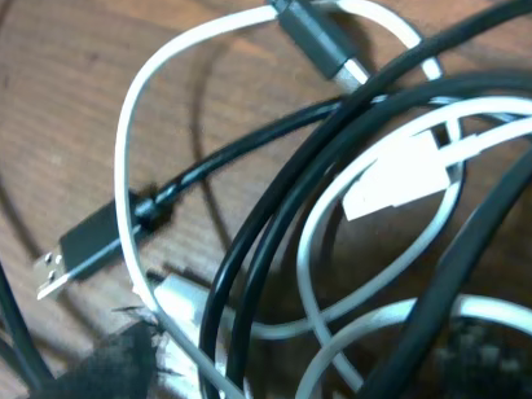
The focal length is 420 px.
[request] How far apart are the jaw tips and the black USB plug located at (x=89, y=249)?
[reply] roughly 2.8 in
